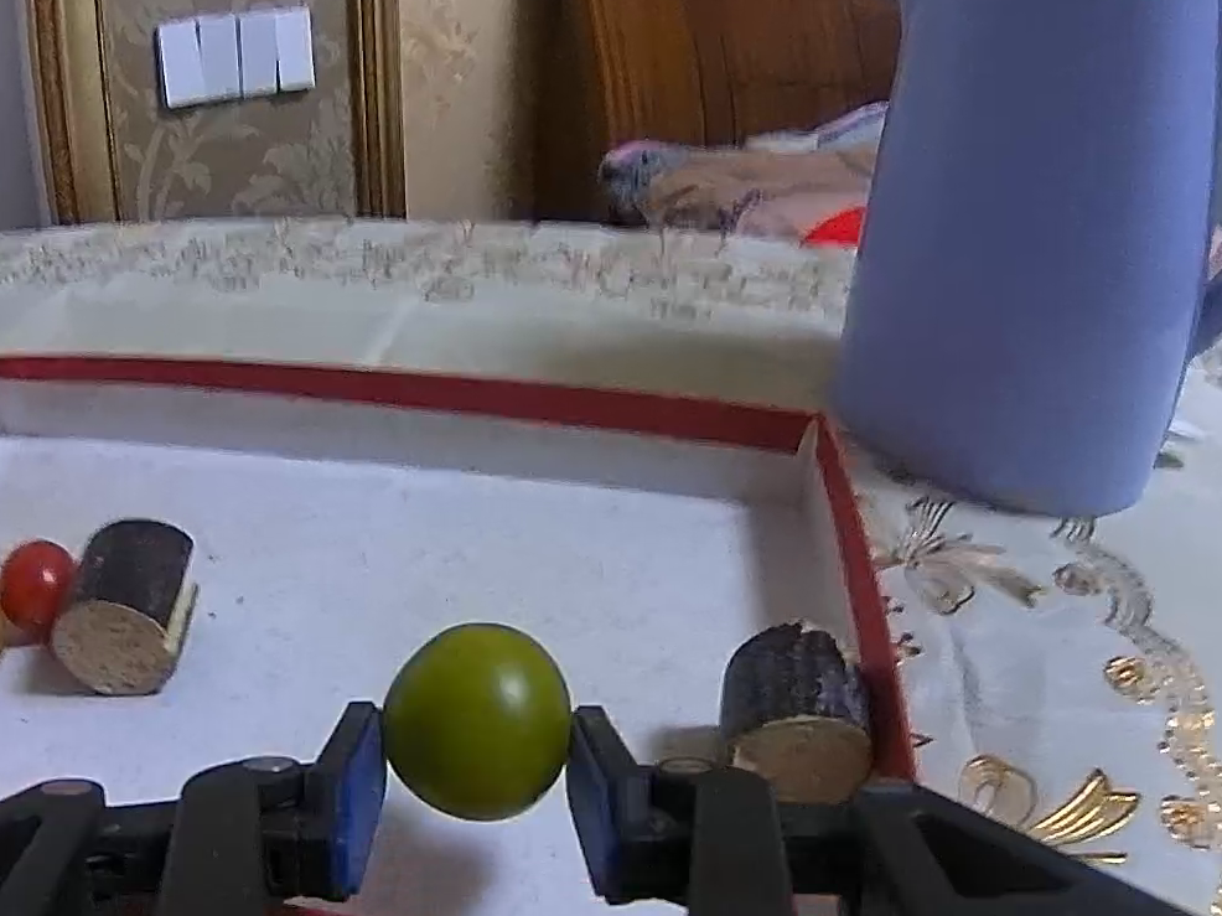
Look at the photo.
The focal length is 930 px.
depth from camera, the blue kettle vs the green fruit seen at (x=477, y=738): farther
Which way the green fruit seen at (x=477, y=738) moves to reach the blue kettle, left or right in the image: right.
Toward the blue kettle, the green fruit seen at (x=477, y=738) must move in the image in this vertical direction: up.
